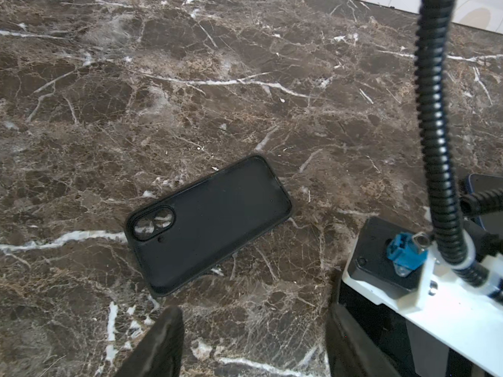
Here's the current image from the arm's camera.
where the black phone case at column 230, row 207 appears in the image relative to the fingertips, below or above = above
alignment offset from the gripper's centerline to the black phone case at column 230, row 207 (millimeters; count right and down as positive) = [-20, 50]
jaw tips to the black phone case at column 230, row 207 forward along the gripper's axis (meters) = 0.151
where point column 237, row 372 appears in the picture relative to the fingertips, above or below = below
